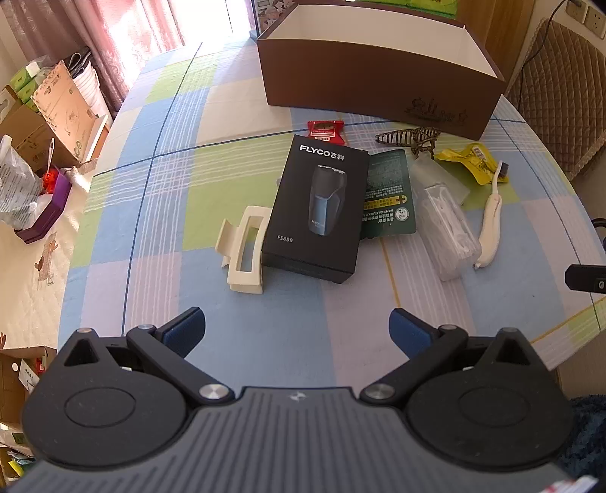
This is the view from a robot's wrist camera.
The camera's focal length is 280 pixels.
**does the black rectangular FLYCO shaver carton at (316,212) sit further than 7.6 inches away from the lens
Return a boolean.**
True

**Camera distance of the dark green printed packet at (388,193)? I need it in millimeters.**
283 millimeters.

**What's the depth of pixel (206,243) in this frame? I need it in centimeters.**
30.6 centimeters.

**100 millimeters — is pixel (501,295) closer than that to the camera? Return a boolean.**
False

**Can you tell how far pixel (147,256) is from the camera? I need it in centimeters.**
30.4 centimeters.

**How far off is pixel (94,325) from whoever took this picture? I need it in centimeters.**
26.4 centimeters.

